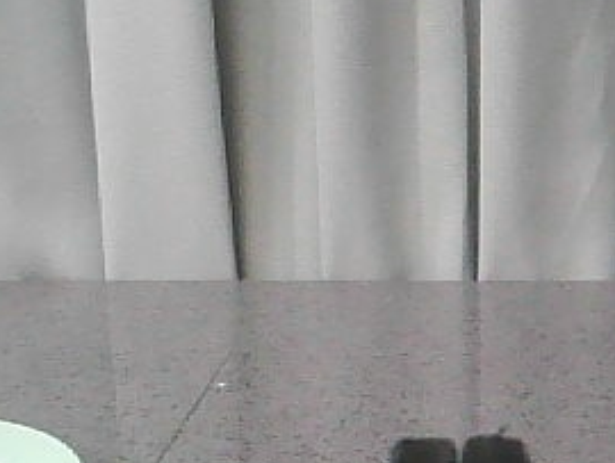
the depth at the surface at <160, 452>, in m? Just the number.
0.522
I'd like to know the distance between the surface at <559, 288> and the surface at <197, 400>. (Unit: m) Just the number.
0.274
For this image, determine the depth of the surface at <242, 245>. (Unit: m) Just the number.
0.806
